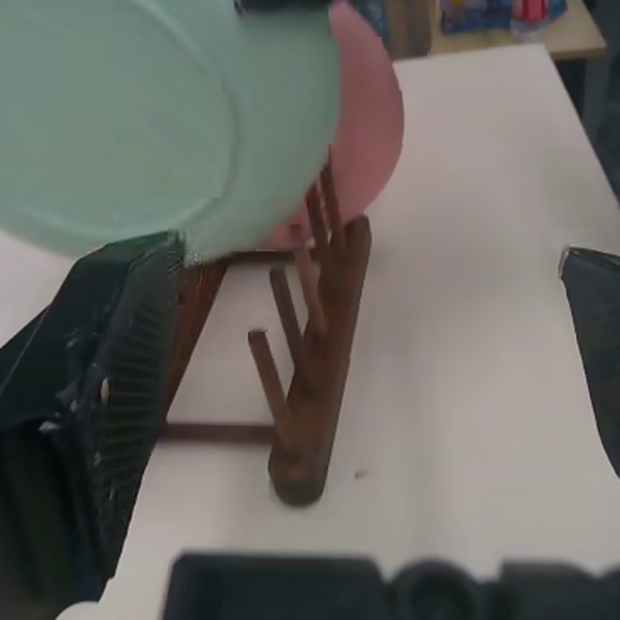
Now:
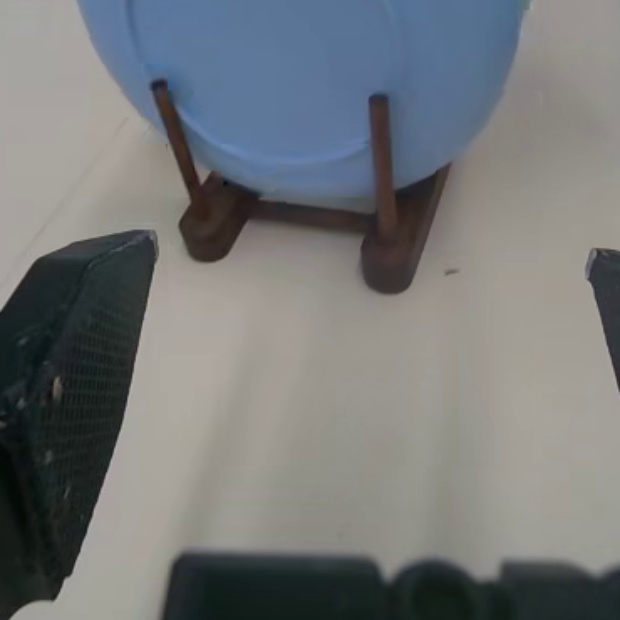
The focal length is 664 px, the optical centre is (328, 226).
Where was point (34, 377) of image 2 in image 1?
on the gripper
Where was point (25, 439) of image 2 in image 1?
on the gripper
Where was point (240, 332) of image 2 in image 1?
[164, 579]
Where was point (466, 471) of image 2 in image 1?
out of view
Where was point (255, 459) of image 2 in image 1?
out of view
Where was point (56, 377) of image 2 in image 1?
on the gripper
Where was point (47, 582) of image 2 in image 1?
on the gripper
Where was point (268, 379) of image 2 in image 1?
out of view
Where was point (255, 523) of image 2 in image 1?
out of view
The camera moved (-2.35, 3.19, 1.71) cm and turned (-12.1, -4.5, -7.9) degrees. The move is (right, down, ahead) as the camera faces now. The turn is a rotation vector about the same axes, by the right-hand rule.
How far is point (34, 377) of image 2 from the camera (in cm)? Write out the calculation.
In image 1: it moves with the camera, so can't triangulate
Depth ≈ 6.2 cm
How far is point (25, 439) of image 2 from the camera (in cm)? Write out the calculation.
In image 1: it moves with the camera, so can't triangulate
Depth ≈ 6.0 cm
